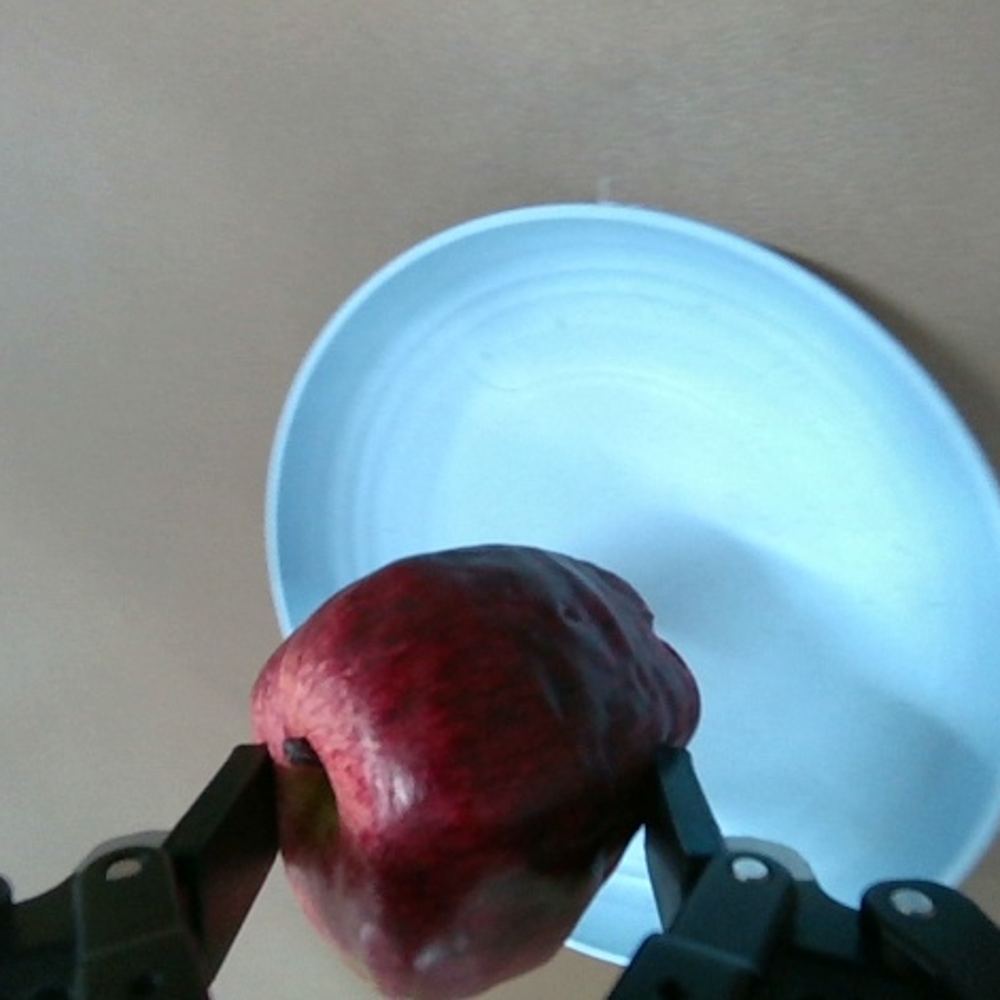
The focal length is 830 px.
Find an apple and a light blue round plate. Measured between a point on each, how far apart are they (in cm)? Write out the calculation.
Apple: pixel (466, 718), depth ≈ 12.8 cm
Light blue round plate: pixel (625, 389), depth ≈ 20.2 cm
Difference across the image ≈ 7.0 cm
Depth difference = 20.2 − 12.8 = 7.4 cm
Total distance = √(difference across the image² + depth difference²) = √(7.0² + 7.4²) = 10.2 cm
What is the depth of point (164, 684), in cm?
33.7
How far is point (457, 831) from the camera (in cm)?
12.1
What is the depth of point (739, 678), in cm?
20.7
